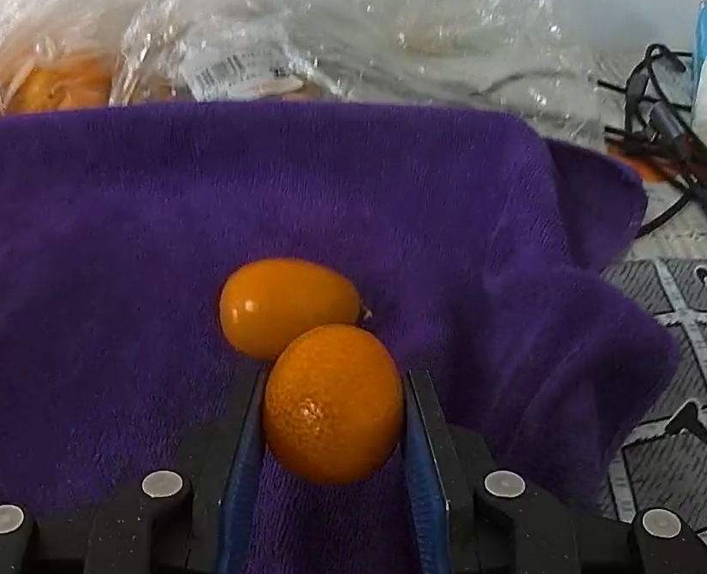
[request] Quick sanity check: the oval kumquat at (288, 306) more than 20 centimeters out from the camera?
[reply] Nope
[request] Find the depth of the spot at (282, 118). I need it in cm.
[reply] 20.5 centimeters
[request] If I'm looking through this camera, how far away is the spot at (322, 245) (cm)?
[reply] 19.5 centimeters
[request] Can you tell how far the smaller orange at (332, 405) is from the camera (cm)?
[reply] 10.2 centimeters
